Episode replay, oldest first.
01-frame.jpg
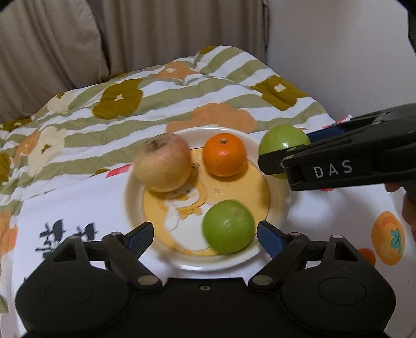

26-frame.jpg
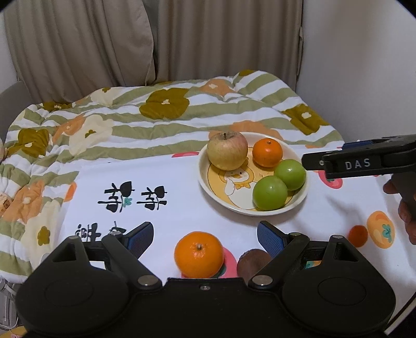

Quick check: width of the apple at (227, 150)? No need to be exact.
~3 inches.
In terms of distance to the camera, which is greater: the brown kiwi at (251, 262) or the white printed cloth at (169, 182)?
The white printed cloth.
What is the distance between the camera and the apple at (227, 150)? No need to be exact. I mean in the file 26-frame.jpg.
~12 inches.
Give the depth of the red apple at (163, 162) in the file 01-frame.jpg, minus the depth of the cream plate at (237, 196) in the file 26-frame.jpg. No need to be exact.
-4 inches.
